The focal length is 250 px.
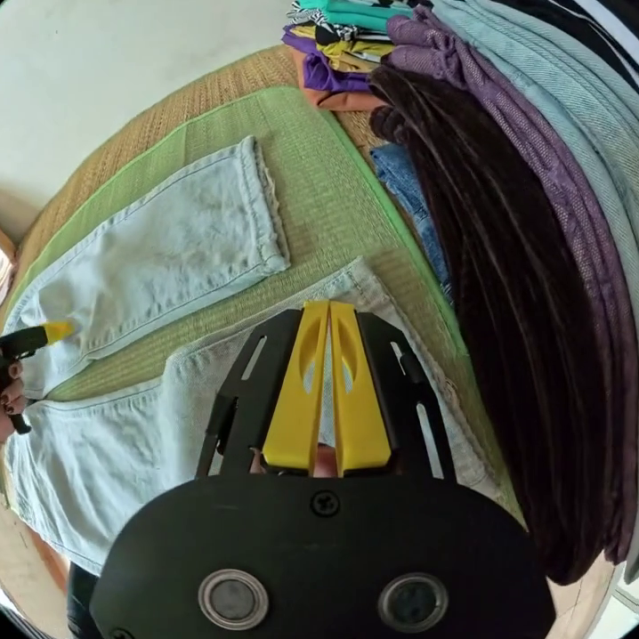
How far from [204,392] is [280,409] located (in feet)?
0.375

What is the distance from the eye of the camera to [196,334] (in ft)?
0.577

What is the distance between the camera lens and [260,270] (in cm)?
17.5

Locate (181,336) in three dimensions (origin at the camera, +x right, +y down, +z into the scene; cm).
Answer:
(-10.8, 1.4, 17.8)

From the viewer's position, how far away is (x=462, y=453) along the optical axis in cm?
11.8

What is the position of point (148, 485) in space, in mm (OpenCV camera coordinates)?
(-145, 141, 155)

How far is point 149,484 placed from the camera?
0.155 m

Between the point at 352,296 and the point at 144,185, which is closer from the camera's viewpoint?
the point at 352,296

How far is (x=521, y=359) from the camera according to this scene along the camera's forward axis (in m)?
0.081

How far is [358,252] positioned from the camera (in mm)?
163

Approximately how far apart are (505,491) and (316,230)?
217 millimetres

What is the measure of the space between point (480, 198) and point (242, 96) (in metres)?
0.366

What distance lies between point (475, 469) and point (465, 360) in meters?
0.066

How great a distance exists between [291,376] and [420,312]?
99 mm

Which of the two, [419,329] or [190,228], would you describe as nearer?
[419,329]

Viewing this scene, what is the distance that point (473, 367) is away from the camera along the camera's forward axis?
0.104m

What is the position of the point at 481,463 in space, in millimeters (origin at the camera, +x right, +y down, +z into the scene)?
(93, 85, 113)

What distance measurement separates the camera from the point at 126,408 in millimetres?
176

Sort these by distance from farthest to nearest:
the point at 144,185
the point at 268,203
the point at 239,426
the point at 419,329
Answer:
the point at 144,185
the point at 268,203
the point at 419,329
the point at 239,426

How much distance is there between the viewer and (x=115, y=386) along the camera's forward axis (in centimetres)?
18.5

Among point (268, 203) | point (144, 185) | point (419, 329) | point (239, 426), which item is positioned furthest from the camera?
point (144, 185)

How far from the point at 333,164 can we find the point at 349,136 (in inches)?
1.73

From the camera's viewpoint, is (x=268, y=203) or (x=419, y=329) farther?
(x=268, y=203)
